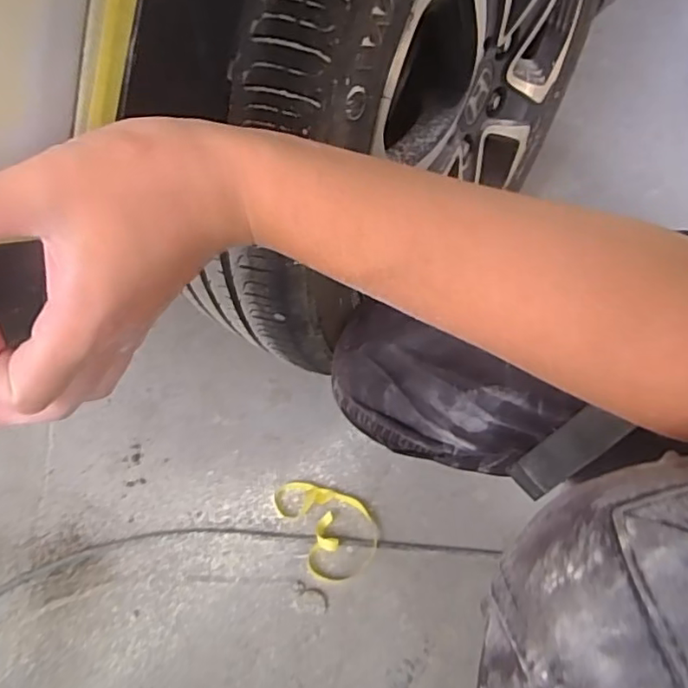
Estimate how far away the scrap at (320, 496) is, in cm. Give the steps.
Edge pixels: (292, 481), (346, 579)
Actual size ≈ 12.1 cm
Size in the image = √((346 - 292)² + (579 - 481)²) = 112 px
Focal length ≈ 590 px
Depth = focal length × actual size / size in the image = 590 × 12.1 / 112 = 63.7 cm
